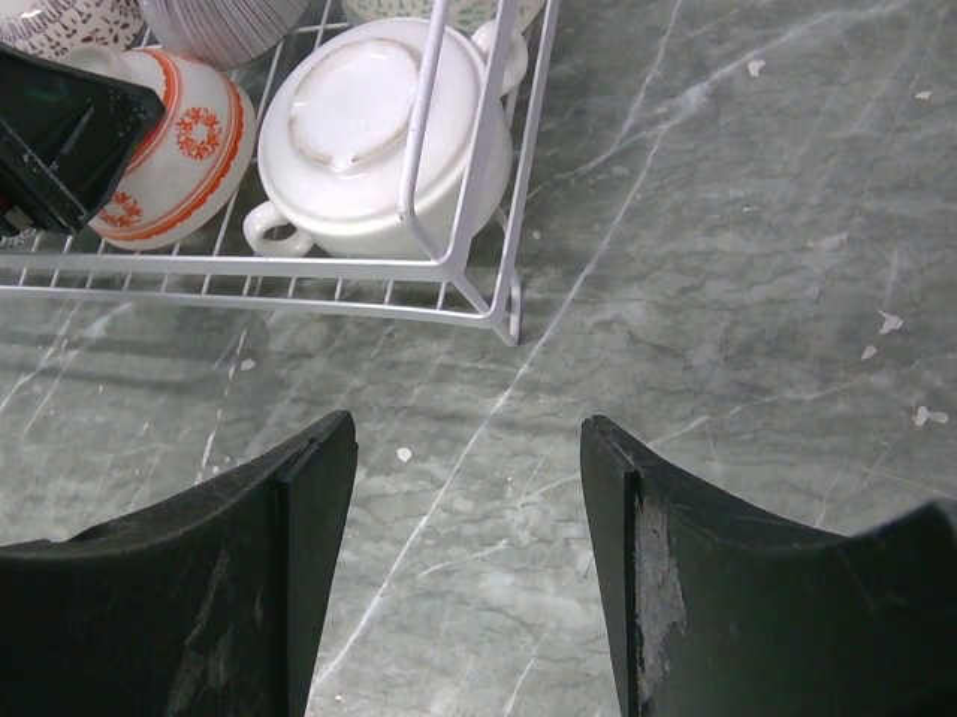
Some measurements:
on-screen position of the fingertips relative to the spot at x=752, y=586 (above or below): Above.
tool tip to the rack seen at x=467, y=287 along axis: 7.5 centimeters.
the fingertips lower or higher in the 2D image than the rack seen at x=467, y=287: Lower.
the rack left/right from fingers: Left: 0.5 centimeters.
